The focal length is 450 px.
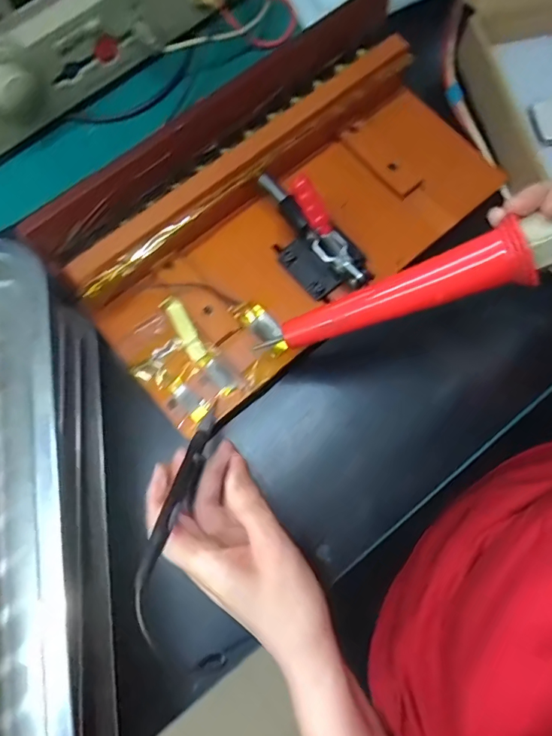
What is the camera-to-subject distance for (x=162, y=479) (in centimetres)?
28.9

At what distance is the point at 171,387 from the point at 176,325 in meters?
0.048

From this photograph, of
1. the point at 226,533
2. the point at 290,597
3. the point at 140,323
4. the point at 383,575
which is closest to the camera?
the point at 290,597

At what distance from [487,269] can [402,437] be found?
179 millimetres

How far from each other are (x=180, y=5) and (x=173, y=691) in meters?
0.568

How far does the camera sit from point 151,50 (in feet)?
1.338

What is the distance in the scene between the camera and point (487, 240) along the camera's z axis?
0.805ft

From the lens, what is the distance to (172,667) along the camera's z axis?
0.319m

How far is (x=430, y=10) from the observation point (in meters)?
0.396

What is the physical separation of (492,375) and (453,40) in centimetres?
30.5

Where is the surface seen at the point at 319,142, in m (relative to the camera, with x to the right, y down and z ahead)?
(0.036, -0.187, 0.371)

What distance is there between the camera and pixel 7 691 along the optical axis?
0.239 meters

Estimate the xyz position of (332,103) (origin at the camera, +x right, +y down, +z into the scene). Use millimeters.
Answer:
(44, -206, 349)

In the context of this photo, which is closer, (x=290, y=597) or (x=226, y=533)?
(x=290, y=597)

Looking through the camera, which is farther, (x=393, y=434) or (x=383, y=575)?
(x=383, y=575)

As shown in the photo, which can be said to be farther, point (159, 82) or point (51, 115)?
point (159, 82)

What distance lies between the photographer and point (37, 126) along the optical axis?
0.404 m

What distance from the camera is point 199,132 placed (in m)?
0.316

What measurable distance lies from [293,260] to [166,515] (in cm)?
21.4

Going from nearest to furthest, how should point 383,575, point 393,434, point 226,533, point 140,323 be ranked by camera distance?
point 226,533
point 140,323
point 393,434
point 383,575

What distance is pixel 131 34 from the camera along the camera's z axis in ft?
1.312

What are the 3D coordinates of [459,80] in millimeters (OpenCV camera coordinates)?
(171, -267, 418)

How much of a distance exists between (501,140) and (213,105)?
248mm
